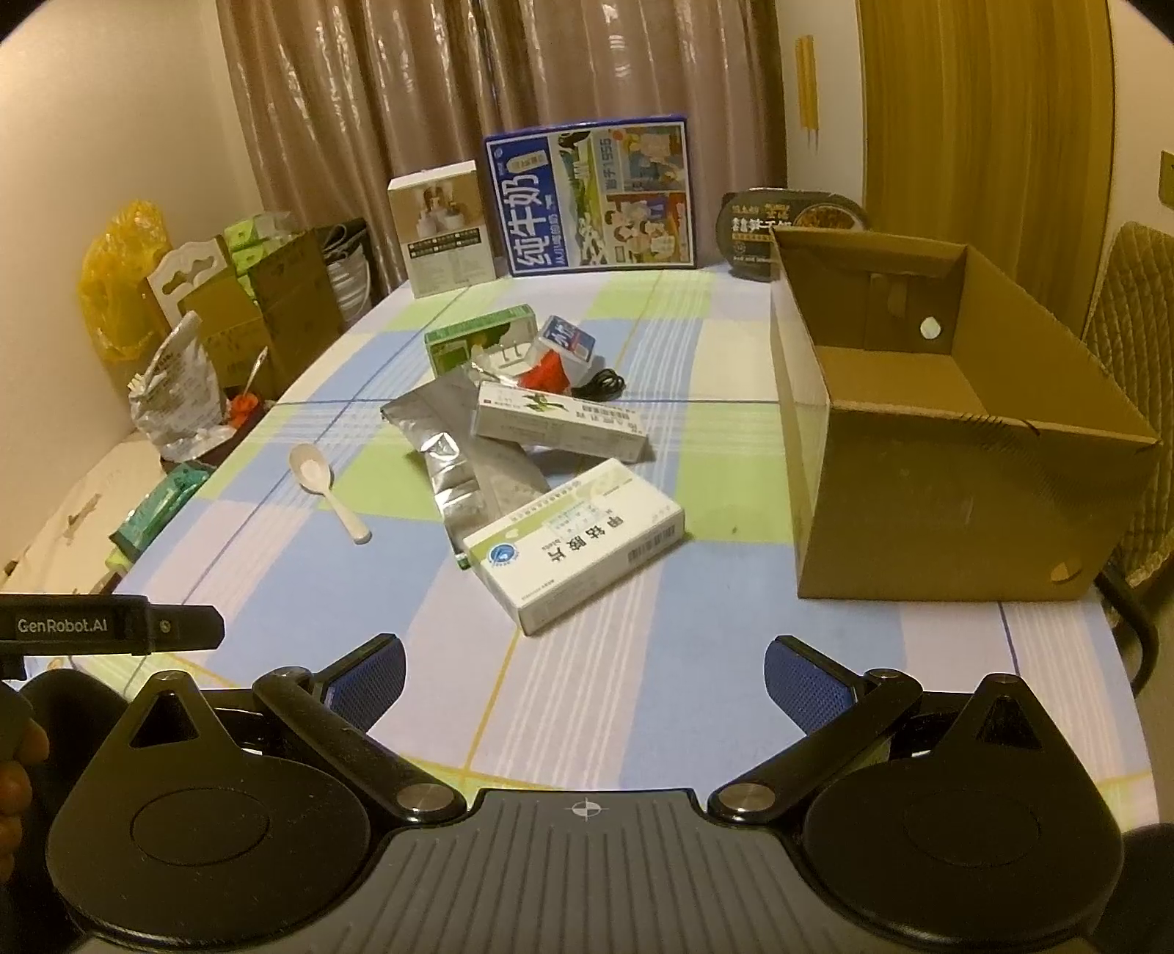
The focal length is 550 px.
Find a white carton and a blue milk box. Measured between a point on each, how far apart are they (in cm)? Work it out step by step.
White carton: at (585, 534), depth ~ 32.9 cm
Blue milk box: at (585, 197), depth ~ 67.3 cm
Offset across the image ~ 44.4 cm
Depth offset = 67.3 - 32.9 = 34.4 cm
Straight-line distance = sqrt(offset across the image**2 + depth offset**2) = sqrt(44.4**2 + 34.4**2) = 56.2 cm
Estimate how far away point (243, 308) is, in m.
1.092
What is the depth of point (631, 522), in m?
0.332
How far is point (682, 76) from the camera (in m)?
1.180
